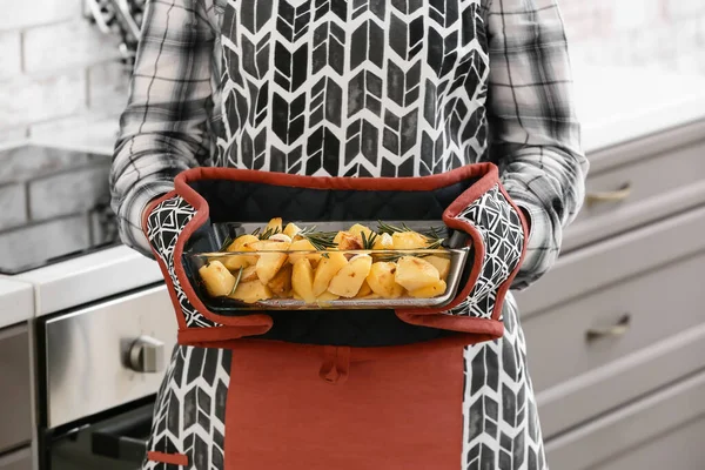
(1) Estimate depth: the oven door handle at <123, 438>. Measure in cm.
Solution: 242.5 centimeters
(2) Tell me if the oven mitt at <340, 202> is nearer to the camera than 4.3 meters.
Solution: yes
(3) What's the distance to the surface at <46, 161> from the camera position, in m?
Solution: 2.888 meters
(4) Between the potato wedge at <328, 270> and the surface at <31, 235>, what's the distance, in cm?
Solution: 83.6 centimeters
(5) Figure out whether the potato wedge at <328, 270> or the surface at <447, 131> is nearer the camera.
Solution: the potato wedge at <328, 270>
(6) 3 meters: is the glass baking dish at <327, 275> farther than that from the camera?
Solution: no
